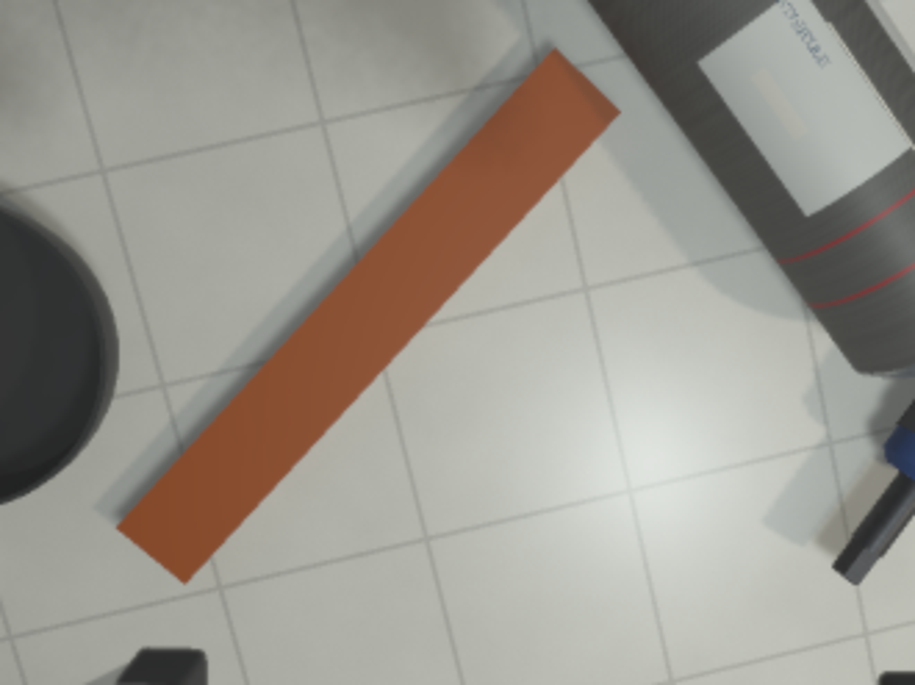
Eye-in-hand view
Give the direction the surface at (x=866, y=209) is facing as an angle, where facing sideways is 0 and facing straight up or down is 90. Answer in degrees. 70 deg
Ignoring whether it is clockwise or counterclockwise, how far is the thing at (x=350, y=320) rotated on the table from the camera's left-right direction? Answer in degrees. 48 deg
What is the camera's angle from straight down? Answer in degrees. 8 deg
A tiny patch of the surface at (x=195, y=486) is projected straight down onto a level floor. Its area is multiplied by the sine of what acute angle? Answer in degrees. 90 deg
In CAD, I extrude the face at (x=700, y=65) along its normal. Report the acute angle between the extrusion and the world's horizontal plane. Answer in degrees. 44 deg
